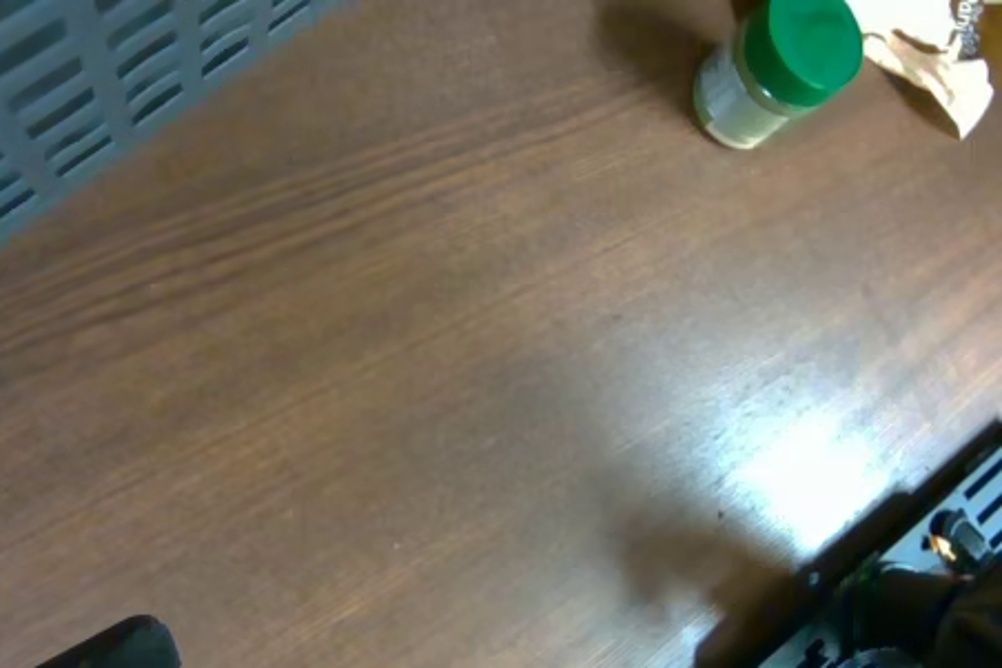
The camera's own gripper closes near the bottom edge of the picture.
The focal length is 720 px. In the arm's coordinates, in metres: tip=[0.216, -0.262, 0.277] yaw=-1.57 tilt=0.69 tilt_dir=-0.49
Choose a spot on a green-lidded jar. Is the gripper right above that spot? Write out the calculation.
Green-lidded jar: pixel (785, 65)
Where the gripper would land: (365, 542)
Error right in the image ≈ 0.197 m
Error up in the image ≈ 0.256 m
Image right, in the arm's axes = (cos(yaw), sin(yaw)) = (cos(-1.57), sin(-1.57)) = (0.001, -1.000)
Image up, in the arm's axes = (-sin(yaw), cos(yaw)) = (1.000, 0.001)
Move = error right × image right + error up × image up = 0.197 × (0.001, -1.000) + 0.256 × (1.000, 0.001) = (0.256, -0.197) m
Target = tip + move = (0.216, -0.262) + (0.256, -0.197) = (0.472, -0.459) m
Length of the move = √(0.256² + (-0.197)²) = 0.323 m
Lined up (within 0.02 m)? 0.323 ≥ 0.02, so no
